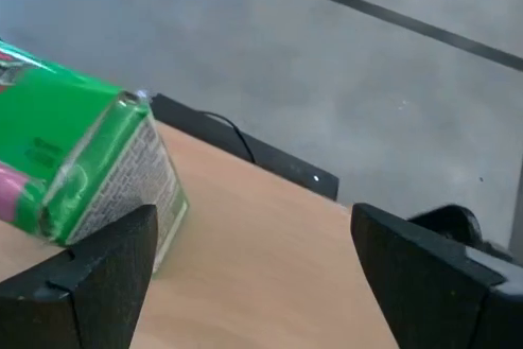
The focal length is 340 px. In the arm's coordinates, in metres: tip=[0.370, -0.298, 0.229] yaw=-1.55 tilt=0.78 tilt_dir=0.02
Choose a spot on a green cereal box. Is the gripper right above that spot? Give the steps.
Green cereal box: pixel (32, 138)
Where the gripper would land: (246, 256)
Error right in the picture ≈ -0.053 m
Error up in the picture ≈ 0.007 m
Picture right, in the arm's axes = (cos(yaw), sin(yaw)) = (cos(-1.55), sin(-1.55)) = (0.021, -1.000)
Picture up, in the arm's axes = (-sin(yaw), cos(yaw)) = (1.000, 0.021)
Move = error right × picture right + error up × picture up = -0.053 × (0.021, -1.000) + 0.007 × (1.000, 0.021) = (0.006, 0.053) m
New position = tip + move = (0.370, -0.298) + (0.006, 0.053) = (0.376, -0.245) m
Length of the move = √(0.006² + 0.053²) = 0.053 m
Lined up (within 0.02 m)? 0.053 ≥ 0.02, so no
